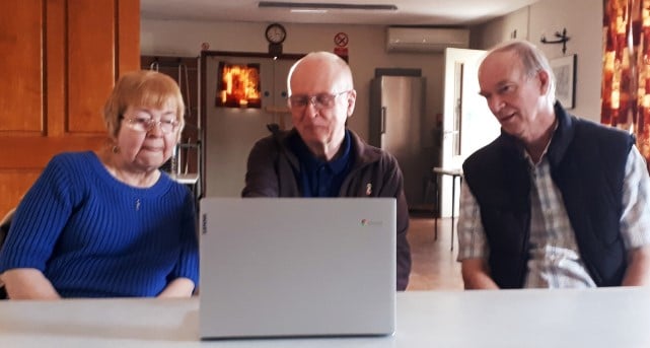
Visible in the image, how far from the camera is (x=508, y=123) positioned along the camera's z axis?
165cm

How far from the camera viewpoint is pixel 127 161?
146 cm

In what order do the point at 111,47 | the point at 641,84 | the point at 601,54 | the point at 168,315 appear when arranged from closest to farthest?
the point at 168,315
the point at 111,47
the point at 641,84
the point at 601,54

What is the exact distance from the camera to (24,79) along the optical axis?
129 inches

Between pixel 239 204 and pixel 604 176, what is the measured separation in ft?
3.65

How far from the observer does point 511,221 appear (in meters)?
1.64

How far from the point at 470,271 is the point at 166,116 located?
868 mm

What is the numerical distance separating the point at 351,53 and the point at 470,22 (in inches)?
57.8

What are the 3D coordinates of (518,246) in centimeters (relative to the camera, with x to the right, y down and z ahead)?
(49, 18, 162)

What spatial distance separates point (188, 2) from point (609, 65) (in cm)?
408

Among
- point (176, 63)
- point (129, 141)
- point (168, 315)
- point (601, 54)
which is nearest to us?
point (168, 315)

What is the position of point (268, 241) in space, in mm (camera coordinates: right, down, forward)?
(-76, 91, 854)

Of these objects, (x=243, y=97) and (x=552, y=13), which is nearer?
(x=552, y=13)

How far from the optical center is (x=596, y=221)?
159 cm

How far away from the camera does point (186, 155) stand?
24.9 feet

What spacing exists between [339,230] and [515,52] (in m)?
0.97

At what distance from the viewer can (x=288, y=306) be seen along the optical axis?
2.84ft

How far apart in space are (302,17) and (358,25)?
800 mm

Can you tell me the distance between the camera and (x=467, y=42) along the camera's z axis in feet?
25.3

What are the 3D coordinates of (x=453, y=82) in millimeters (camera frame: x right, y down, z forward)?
(1395, -989, 6926)

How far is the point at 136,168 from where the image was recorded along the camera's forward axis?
4.84 ft

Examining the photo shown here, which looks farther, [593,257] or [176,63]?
[176,63]

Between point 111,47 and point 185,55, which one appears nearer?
point 111,47
